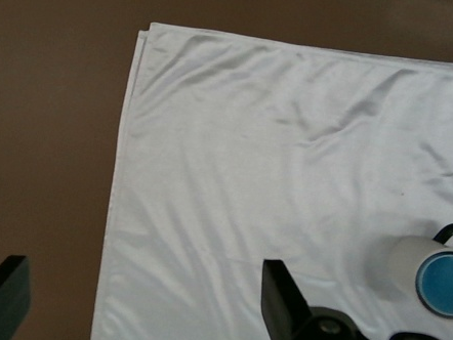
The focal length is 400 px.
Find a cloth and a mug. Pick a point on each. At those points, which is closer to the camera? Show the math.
Cloth: pixel (303, 156), depth ~ 61.2 cm
Mug: pixel (440, 273), depth ~ 51.1 cm
Depths: 51.1 < 61.2
Closer: mug
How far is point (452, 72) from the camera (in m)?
0.594
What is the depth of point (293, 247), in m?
0.609
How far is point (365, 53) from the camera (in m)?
0.609
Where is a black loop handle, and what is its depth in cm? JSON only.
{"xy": [451, 229], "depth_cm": 56.5}
